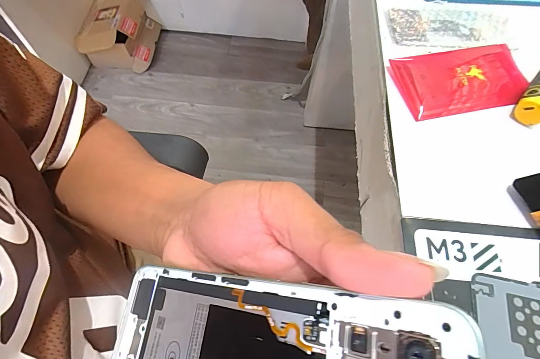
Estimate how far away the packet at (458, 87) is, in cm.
37.5
